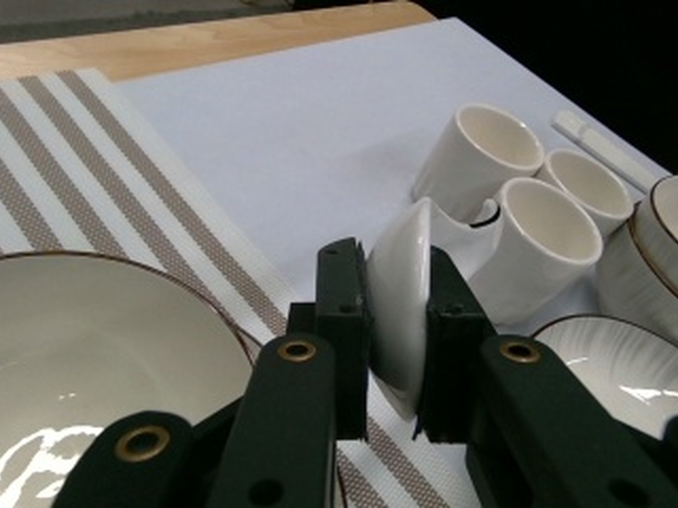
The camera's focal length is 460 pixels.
farther from camera: the surface at (34, 24) than the striped placemat at (49, 159)? Answer yes or no. Not visible? Then just say "absent".
=> yes
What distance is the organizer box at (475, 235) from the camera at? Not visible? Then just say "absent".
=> absent
Where in the image can you see a white spoon? Not visible? Then just say "absent".
=> (399, 307)
Estimate the camera's range to the surface at (609, 333).
=> Depth: 258 mm.
